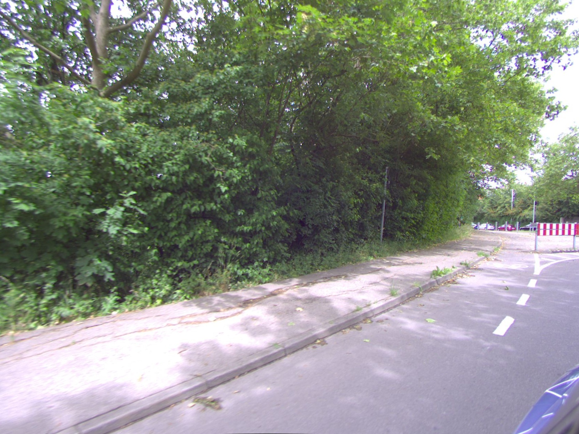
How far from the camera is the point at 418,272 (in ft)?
26.4

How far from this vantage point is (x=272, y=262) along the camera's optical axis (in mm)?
8050

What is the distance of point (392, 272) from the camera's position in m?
7.91

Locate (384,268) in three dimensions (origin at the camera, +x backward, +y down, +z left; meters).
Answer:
(-8.26, 1.13, -2.13)

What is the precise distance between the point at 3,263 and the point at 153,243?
6.34 feet

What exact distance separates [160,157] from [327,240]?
16.9 feet

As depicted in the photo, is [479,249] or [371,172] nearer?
[371,172]

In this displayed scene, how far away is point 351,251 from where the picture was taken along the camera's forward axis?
9.58 meters

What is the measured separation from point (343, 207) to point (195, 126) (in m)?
4.94

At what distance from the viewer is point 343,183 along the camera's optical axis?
10.3m

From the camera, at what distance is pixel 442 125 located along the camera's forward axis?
11.3m

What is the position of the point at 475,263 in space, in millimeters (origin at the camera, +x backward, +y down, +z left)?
(-10753, 1293, -5374)

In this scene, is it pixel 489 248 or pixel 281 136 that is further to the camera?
pixel 489 248

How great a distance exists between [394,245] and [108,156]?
379 inches

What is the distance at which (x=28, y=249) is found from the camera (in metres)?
4.28

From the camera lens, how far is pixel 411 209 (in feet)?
44.4

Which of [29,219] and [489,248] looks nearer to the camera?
[29,219]

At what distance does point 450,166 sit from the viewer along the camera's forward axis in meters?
16.9

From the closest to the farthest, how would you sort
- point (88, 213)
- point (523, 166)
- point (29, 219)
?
1. point (29, 219)
2. point (88, 213)
3. point (523, 166)

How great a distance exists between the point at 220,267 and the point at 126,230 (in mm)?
2458

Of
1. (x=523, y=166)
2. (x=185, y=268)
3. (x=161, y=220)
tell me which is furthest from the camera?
(x=523, y=166)

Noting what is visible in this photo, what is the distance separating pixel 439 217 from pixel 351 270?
1071 cm

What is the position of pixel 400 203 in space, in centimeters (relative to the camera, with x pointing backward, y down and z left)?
(-1299, -48, -392)
